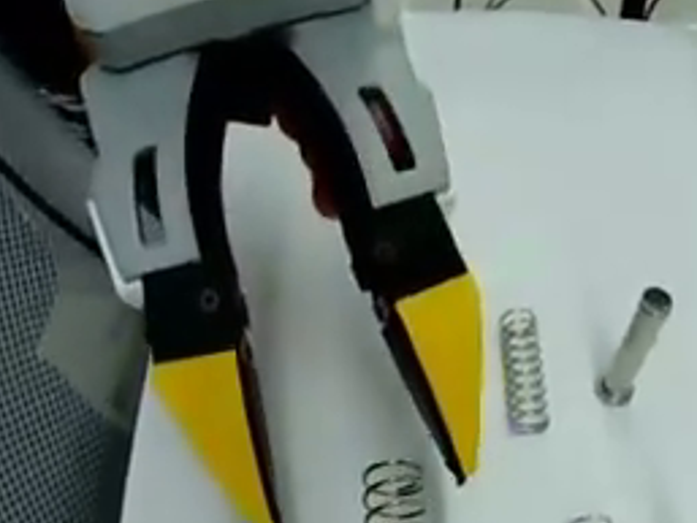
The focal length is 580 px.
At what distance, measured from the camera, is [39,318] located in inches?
8.81

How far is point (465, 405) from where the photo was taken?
0.134 metres

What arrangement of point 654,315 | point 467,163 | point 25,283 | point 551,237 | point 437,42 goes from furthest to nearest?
point 437,42, point 467,163, point 551,237, point 25,283, point 654,315

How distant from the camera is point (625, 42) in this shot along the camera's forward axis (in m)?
0.451

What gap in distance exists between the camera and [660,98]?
1.243 ft

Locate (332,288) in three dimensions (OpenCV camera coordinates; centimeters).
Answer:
(-0.8, 1.2, 26.9)

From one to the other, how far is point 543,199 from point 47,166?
0.251 meters

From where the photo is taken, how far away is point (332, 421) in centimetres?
21.9

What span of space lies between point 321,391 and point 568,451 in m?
0.101

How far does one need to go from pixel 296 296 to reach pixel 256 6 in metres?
0.158

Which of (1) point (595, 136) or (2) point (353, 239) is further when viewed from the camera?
(1) point (595, 136)

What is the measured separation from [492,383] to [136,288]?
0.147 m

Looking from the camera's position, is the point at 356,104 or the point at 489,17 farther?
the point at 489,17

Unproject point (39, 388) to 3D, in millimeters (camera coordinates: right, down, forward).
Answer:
(-132, 47, 214)

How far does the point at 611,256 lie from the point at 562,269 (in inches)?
1.16

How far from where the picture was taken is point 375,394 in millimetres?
225

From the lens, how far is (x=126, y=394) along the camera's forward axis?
0.254 metres

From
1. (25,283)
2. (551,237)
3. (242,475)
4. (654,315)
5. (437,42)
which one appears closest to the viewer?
(242,475)

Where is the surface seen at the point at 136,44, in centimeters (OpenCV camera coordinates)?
(-5.2, -5.6, 13.1)

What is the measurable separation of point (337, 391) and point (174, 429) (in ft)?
0.232

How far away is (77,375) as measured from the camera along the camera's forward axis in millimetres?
234

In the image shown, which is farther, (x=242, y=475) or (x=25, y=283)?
(x=25, y=283)

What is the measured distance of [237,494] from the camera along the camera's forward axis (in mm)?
127
